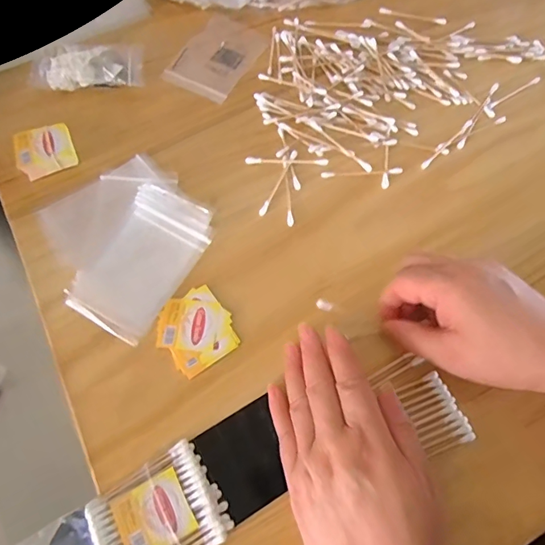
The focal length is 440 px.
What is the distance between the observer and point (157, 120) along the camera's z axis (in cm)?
41.8

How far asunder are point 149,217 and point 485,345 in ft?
0.877

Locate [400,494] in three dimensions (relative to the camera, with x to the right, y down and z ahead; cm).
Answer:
(6.9, 12.0, 23.6)

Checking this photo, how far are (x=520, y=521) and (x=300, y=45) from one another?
45.6 centimetres

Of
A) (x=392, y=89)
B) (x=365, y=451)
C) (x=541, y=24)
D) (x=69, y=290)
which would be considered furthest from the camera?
(x=541, y=24)

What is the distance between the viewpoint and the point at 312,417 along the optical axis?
0.915 feet

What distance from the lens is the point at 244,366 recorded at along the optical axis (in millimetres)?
324

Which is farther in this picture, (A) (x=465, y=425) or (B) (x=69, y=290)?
(B) (x=69, y=290)

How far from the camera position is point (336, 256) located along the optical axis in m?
0.366

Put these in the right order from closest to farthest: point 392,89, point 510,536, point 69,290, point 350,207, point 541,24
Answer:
point 510,536 < point 69,290 < point 350,207 < point 392,89 < point 541,24

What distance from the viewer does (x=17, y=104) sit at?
41.4 cm

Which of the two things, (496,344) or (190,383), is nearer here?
(496,344)

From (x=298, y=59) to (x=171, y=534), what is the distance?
0.425 metres

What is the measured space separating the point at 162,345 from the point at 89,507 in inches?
4.37

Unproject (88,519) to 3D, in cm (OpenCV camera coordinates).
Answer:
(-11.4, 15.3, 27.2)

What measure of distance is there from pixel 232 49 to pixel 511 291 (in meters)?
0.360

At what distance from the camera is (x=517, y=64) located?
45.4cm

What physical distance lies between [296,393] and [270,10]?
42.1cm

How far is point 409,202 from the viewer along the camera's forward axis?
390mm

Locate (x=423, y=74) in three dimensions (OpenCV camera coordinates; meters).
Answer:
(0.153, -0.201, 0.445)

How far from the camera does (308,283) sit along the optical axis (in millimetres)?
354

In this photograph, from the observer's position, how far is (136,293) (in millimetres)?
344
